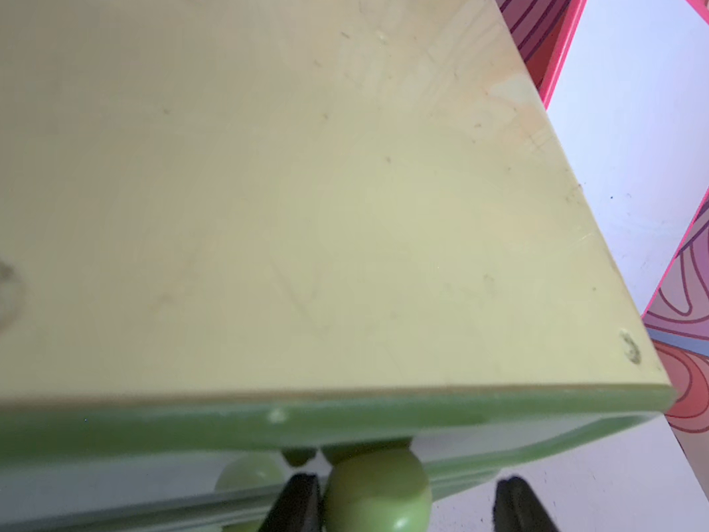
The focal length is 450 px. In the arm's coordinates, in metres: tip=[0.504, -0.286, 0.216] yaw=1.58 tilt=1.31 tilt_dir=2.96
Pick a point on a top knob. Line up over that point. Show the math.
Top knob: at (378, 513)
Spot straight below the gripper: (421, 500)
Error right in the picture ≈ -0.011 m
Error up in the picture ≈ -0.004 m
Picture right, in the arm's axes = (cos(yaw), sin(yaw)) = (cos(1.58), sin(1.58)) = (-0.009, 1.000)
Picture up, in the arm's axes = (-sin(yaw), cos(yaw)) = (-1.000, -0.009)
Move = error right × picture right + error up × picture up = -0.011 × (-0.009, 1.000) + (-0.004) × (-1.000, -0.009) = (0.004, -0.011) m
Goal = tip + move = (0.504, -0.286) + (0.004, -0.011) = (0.508, -0.297) m
Length of the move = √(0.004² + (-0.011)²) = 0.012 m
Lined up before moving (within 0.02 m)? 0.012 < 0.02, so yes
